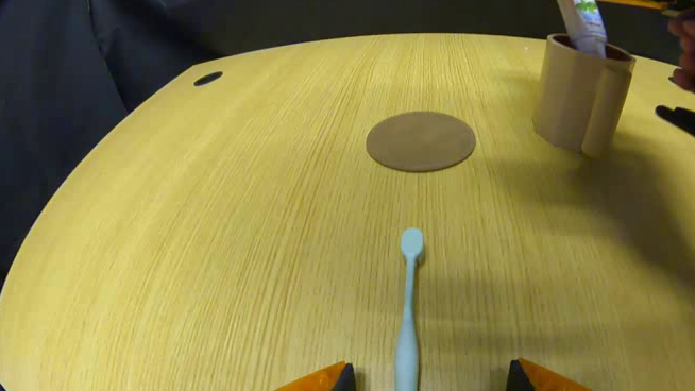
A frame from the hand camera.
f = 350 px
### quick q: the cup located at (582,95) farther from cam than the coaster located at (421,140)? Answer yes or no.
no

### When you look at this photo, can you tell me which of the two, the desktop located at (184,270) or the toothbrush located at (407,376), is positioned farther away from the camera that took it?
the desktop

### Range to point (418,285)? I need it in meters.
around 0.189 m

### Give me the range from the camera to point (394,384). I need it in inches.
around 5.8 in

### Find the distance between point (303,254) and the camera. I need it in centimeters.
around 22.5 cm

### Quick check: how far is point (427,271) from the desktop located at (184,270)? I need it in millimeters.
around 182 mm

